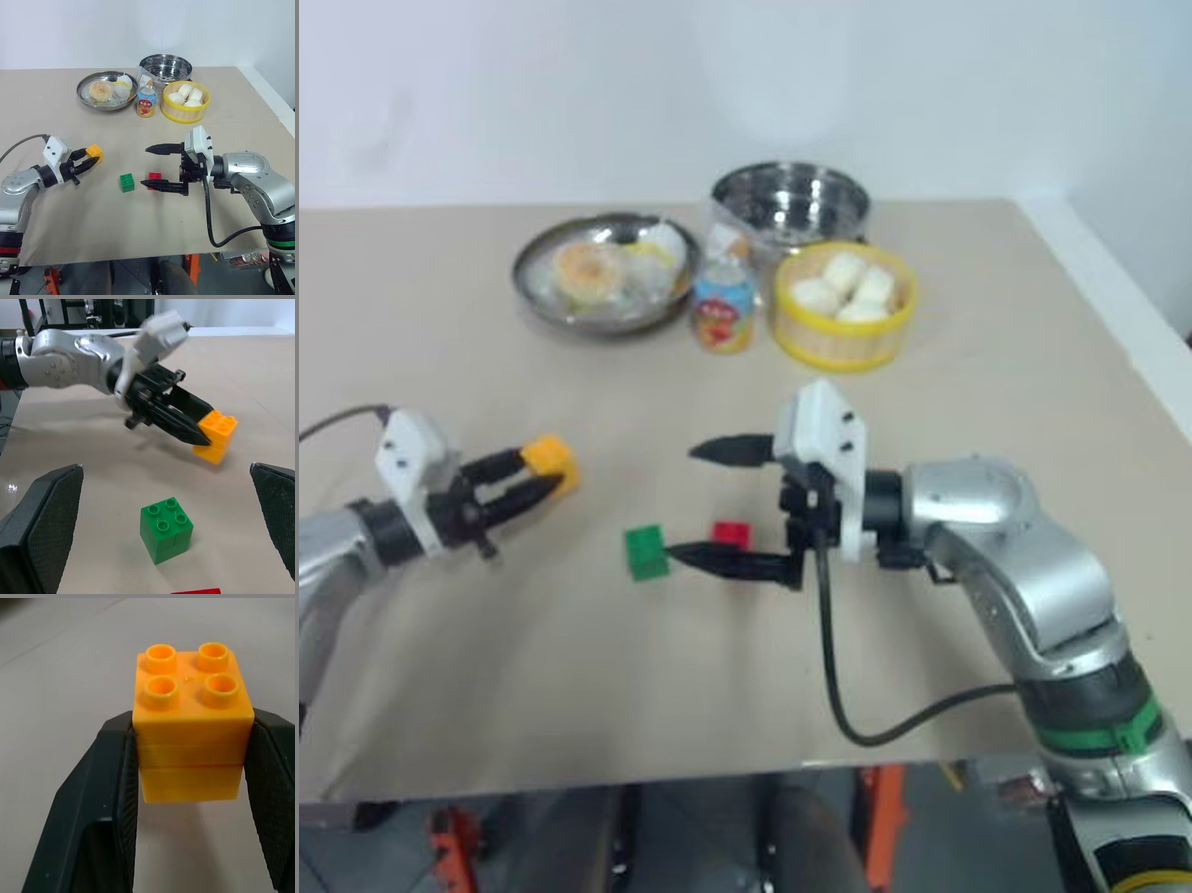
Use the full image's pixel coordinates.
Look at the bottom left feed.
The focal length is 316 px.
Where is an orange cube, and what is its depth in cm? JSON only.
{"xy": [192, 721], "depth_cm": 8.2}
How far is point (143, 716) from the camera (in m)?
0.082
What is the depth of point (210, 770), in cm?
9.5
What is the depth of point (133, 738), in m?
0.083
